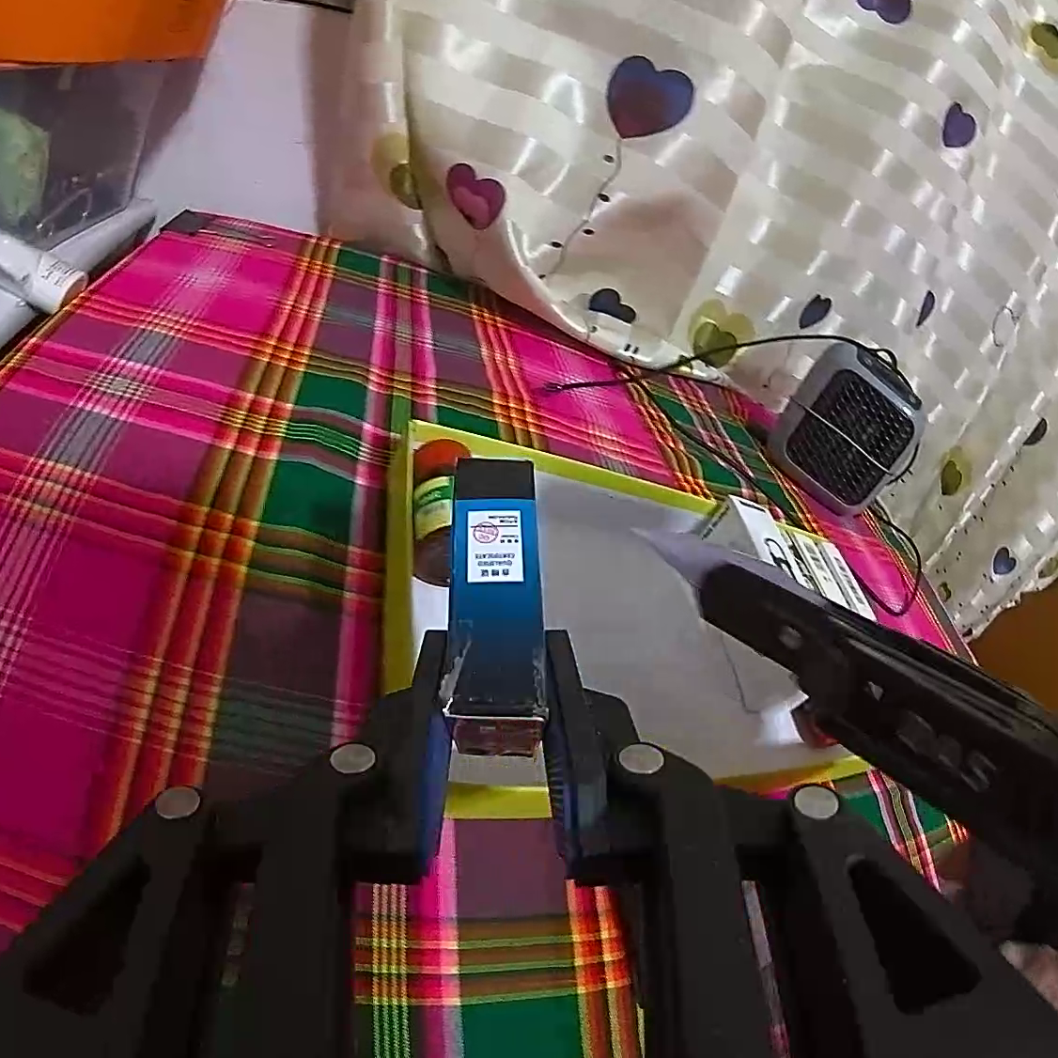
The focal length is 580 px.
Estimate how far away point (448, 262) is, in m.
0.45
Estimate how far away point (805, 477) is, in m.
0.46
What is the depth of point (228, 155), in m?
0.39
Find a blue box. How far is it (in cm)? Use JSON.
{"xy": [494, 704], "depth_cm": 8.7}
